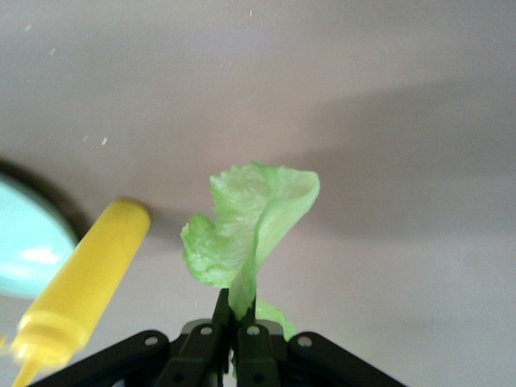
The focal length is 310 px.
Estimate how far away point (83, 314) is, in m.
0.226
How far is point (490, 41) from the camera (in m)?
0.205
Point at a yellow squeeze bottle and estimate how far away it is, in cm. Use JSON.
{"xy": [56, 326], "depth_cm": 21.1}
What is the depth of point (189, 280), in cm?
38.9
